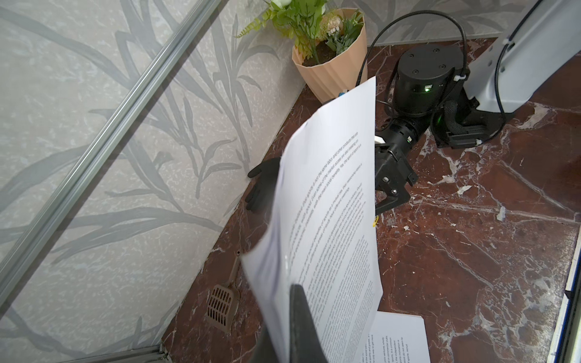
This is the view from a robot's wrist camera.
The real-world distance between the surface at <103, 155> and the surface at <78, 161> is approximately 4.3 centimeters.
The distance of the surface at <442, 50> from the surface at <150, 339> is about 93.0 centimeters.
Looking at the surface at <78, 161> and the surface at <226, 293>, what sits nearer the lens is the surface at <78, 161>.
